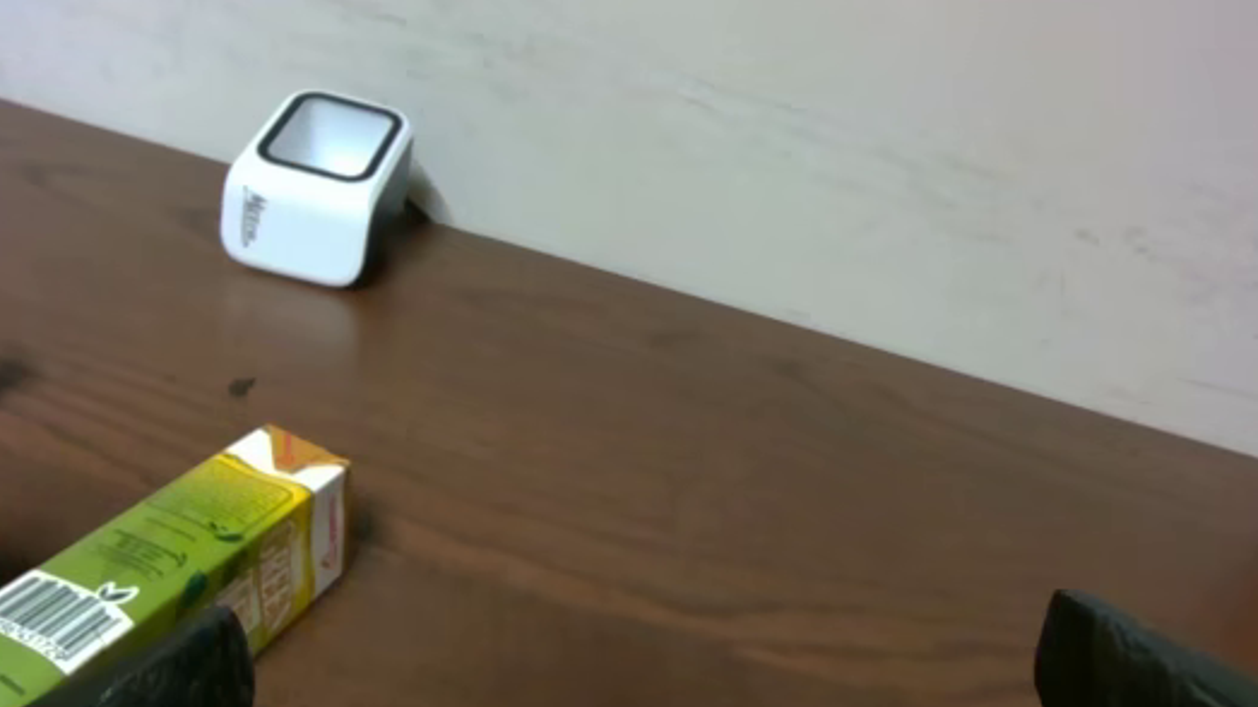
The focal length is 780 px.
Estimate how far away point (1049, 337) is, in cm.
61.4
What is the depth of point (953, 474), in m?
0.490
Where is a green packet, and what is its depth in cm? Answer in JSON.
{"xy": [234, 542], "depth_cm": 23.1}
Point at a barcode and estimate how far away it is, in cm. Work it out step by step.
Location: (46, 614)
Endpoints: (32, 649), (68, 583)
Span in pixels = √((68 − 32)² + (649 − 583)²) = 75 px
True span ≈ 1.8 cm
Distance = focal length × true span / span in pixels = 780 × 1.8 / 75 = 18.7 cm
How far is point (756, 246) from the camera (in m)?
0.603
